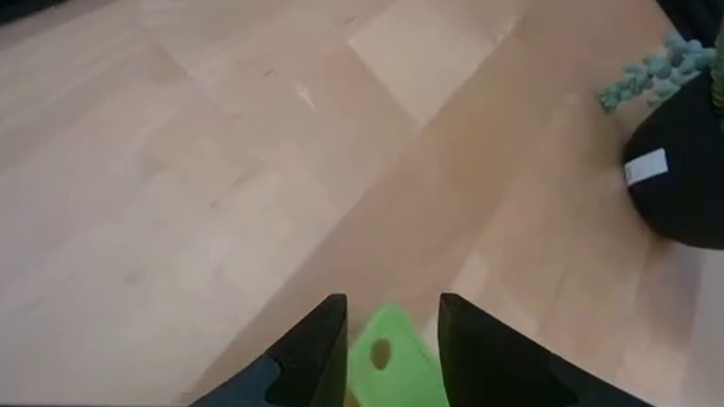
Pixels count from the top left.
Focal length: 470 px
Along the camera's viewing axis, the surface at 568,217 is 9.3 inches out.
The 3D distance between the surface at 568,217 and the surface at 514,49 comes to 3.8 inches.
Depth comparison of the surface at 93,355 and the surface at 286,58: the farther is the surface at 286,58.
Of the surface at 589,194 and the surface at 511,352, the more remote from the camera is the surface at 589,194.
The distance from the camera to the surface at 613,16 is 14.3 inches.
